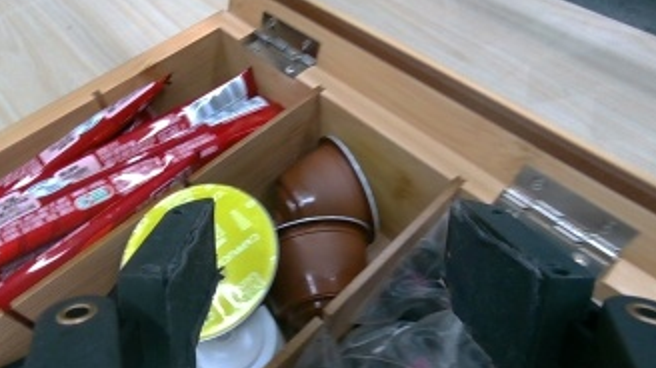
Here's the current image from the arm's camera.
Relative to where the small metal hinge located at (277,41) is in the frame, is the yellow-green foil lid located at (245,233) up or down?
Down.
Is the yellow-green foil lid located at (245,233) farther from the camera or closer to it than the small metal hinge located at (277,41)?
Closer.
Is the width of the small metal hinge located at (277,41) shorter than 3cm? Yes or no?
Yes.
